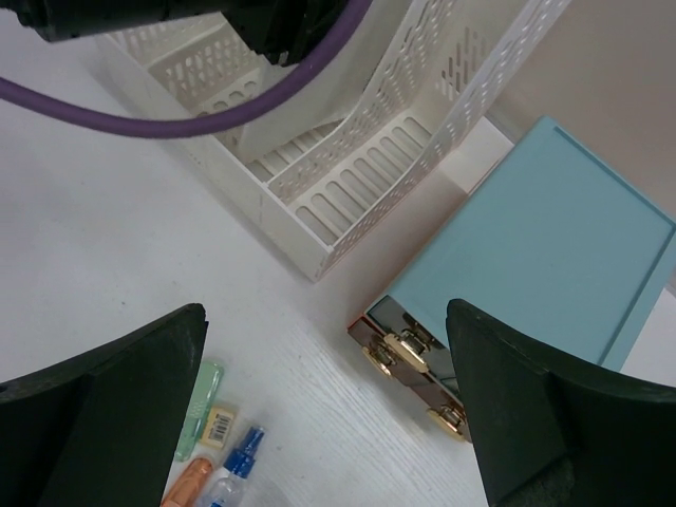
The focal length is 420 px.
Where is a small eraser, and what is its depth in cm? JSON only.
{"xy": [219, 421], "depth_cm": 35.9}
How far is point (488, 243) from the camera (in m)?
0.312
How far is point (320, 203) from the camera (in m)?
0.463
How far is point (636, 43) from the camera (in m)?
0.403
